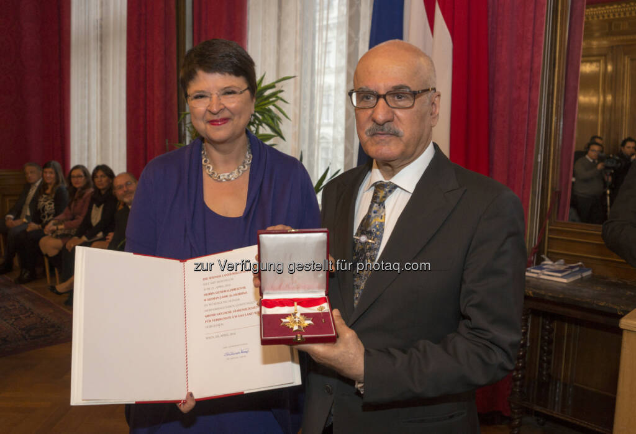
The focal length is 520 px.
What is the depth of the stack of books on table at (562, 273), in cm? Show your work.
Opposite edges: (525, 274), (591, 272)
True size ≈ 36.3 cm
Size in pixels = √((591 − 525)² + (274 − 272)²) = 66 px
Depth = focal length × true size / size in pixels = 520 × 36.3 / 66 = 286.0 cm
